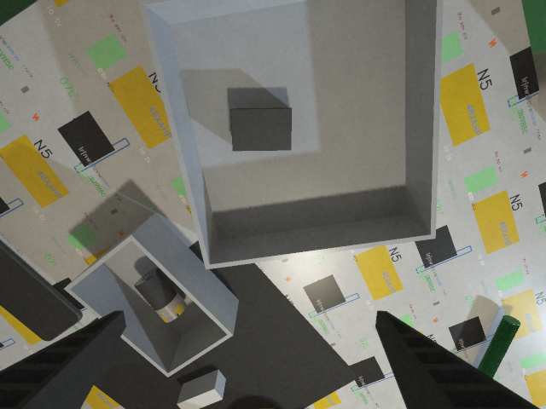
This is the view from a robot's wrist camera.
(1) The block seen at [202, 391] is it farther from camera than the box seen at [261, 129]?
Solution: Yes.
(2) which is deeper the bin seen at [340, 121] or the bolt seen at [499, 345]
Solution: The bolt.
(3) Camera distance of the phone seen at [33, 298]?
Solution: 383 mm.
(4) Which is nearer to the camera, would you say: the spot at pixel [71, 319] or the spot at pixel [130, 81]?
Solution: The spot at pixel [130, 81].
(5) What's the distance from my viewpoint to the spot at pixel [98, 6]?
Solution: 286 mm.
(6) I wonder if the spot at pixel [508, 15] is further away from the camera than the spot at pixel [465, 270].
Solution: No.
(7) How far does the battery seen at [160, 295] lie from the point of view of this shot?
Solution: 354 mm.
